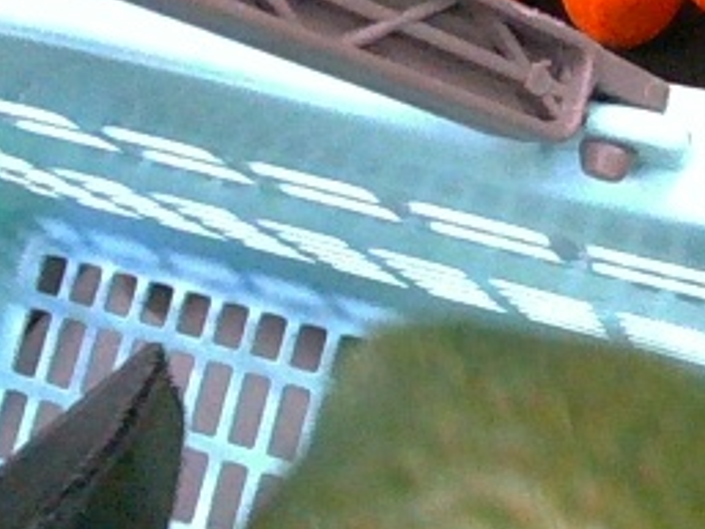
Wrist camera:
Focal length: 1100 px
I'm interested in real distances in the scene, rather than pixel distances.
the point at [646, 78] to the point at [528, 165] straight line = 0.8 inches
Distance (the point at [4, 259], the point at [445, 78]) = 11.8 inches
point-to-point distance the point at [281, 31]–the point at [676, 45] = 21.7 inches
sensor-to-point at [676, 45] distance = 24.2 inches
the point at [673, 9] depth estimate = 24.0 inches
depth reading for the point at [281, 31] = 4.4 inches
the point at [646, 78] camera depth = 5.5 inches
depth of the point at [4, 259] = 15.5 inches
